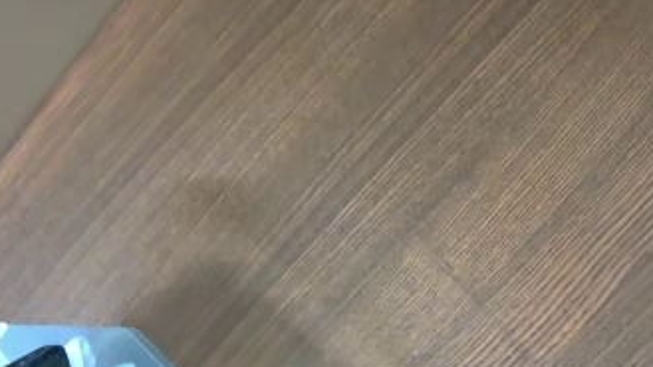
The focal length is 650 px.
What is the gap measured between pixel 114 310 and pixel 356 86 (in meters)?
0.226

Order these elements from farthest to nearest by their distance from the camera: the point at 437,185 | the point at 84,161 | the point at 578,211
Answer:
the point at 84,161 → the point at 437,185 → the point at 578,211

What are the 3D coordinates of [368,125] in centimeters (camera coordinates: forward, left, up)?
(39.9, -2.7, 3.6)

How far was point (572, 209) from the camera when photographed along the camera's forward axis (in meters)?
0.343

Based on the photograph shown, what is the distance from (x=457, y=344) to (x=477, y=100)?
0.462 feet

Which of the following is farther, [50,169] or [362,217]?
[50,169]

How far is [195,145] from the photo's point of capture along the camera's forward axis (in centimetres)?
45.0

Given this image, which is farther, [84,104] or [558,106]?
[84,104]

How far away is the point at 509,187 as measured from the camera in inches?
14.14

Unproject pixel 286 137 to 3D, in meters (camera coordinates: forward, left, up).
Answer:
(0.422, 0.024, 0.030)

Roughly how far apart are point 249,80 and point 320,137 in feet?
0.224

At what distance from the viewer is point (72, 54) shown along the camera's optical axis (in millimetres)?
496

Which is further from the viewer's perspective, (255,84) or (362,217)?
(255,84)

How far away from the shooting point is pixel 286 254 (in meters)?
0.413

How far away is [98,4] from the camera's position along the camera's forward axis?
18.92 inches

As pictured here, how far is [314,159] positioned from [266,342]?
117 mm

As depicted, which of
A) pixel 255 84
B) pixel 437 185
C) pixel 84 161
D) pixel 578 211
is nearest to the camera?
pixel 578 211

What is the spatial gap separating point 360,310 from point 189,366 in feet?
0.404

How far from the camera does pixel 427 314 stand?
371mm

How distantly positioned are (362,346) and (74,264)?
223mm

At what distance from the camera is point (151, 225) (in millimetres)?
457

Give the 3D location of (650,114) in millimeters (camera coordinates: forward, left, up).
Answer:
(331, -176, 38)

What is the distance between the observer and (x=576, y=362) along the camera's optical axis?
33.5 cm
